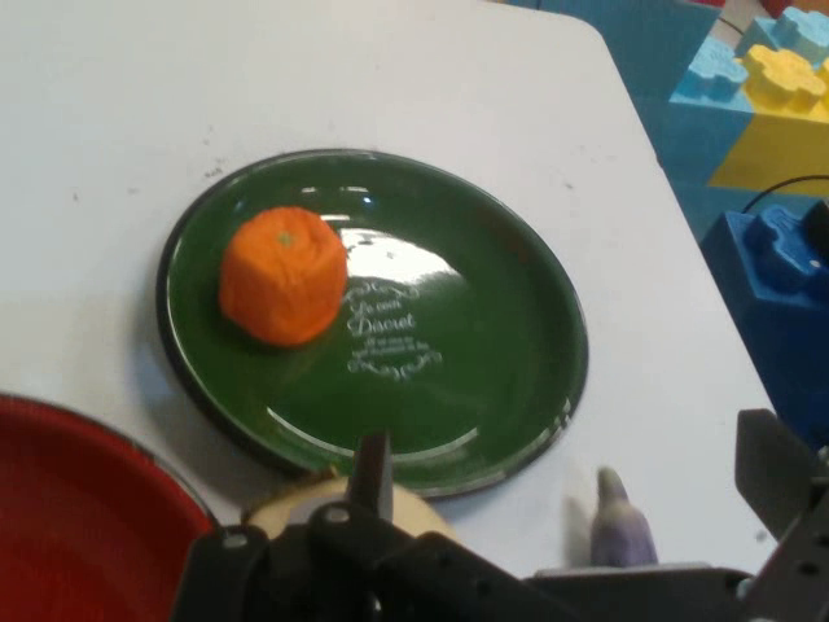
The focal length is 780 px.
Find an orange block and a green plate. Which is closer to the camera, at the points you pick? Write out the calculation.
Orange block: at (281, 276), depth ≈ 37.8 cm
Green plate: at (517, 390), depth ≈ 42.8 cm
Compare the depths: 37.8 < 42.8
Answer: orange block
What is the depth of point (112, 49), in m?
0.522
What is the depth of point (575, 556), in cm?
37.6
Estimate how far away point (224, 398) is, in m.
0.357
